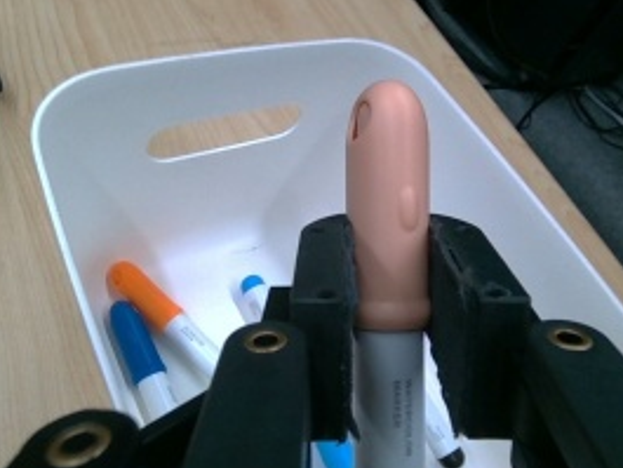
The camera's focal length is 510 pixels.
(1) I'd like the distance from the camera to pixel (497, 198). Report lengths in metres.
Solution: 0.236 m.
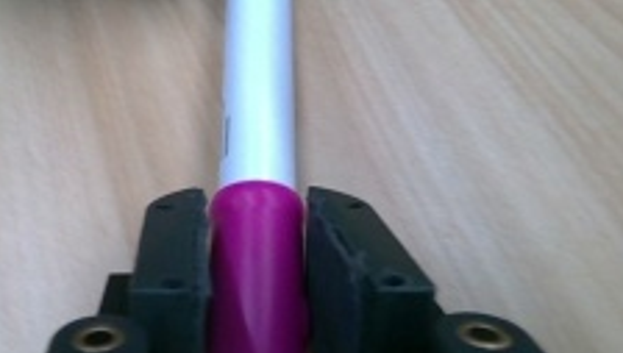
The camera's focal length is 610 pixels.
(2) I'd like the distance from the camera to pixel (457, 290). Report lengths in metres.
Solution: 0.117 m.
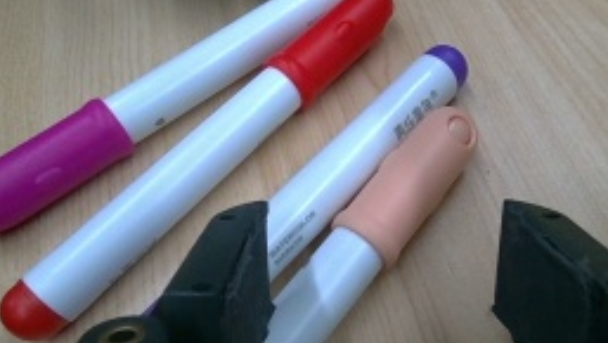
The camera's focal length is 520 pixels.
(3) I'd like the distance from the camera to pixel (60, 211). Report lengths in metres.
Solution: 0.143 m.
